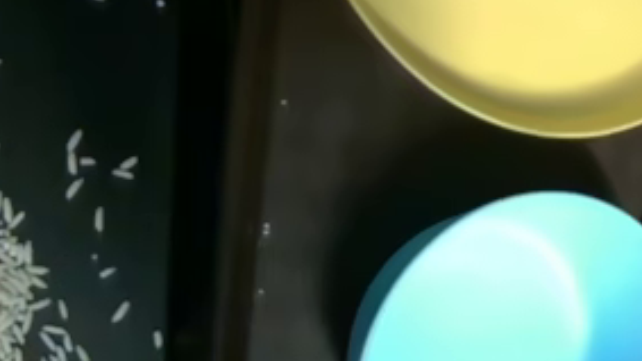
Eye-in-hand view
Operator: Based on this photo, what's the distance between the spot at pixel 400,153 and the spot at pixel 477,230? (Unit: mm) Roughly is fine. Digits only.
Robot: 37
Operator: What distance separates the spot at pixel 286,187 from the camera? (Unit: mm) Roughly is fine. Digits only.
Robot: 240
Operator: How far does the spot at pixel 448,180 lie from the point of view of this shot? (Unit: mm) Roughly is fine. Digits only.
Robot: 253
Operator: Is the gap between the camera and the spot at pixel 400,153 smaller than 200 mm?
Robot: Nope.
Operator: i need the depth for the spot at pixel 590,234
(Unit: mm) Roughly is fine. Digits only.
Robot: 233
